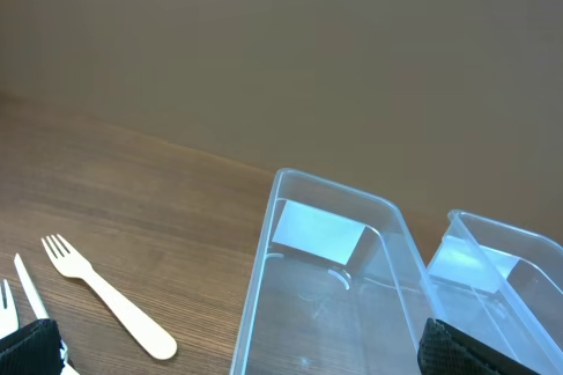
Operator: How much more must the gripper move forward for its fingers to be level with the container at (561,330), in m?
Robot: 0.215 metres
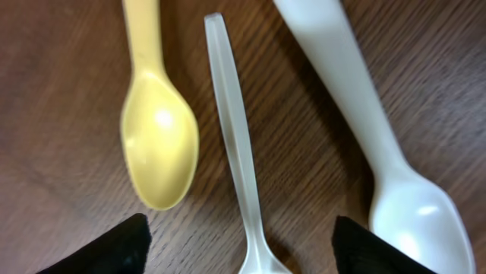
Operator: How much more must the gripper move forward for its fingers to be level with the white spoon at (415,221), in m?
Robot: 0.007 metres
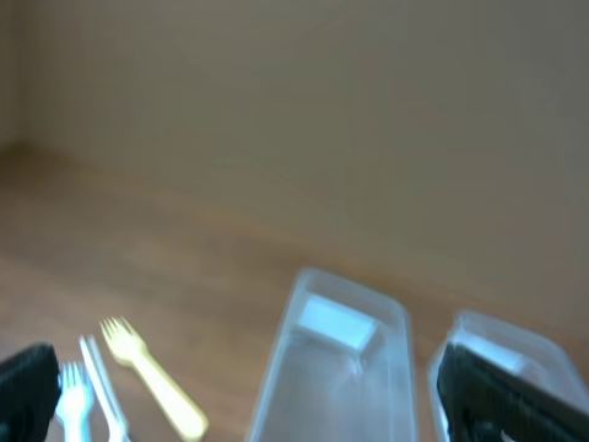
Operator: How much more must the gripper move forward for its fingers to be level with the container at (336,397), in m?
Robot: 0.255 metres
